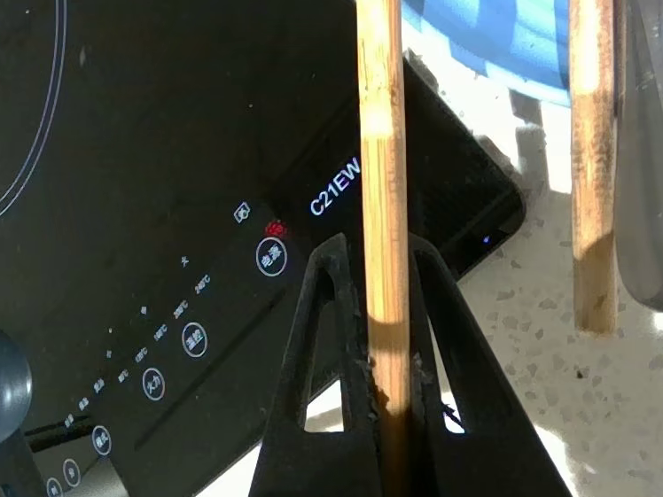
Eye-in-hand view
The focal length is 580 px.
What distance separates the spot at pixel (x=340, y=49) from the camera in cm? A rough figure will do. Leave out the unit.
18

How far does the camera sit from the spot at pixel (x=241, y=220) in cm? A rough figure will do. Leave out the unit.
20

How far is the spot at pixel (x=87, y=374) from the spot at pixel (x=270, y=192) in cm? A rough figure will do. Leave out the unit.
13

The spot at pixel (x=270, y=192) farther than the spot at pixel (x=442, y=90) by in cm? A rough figure will do. Leave out the unit.
3

Find the depth of the spot at pixel (x=297, y=18). (in cm) A rough figure will do. Leave out the unit.
18

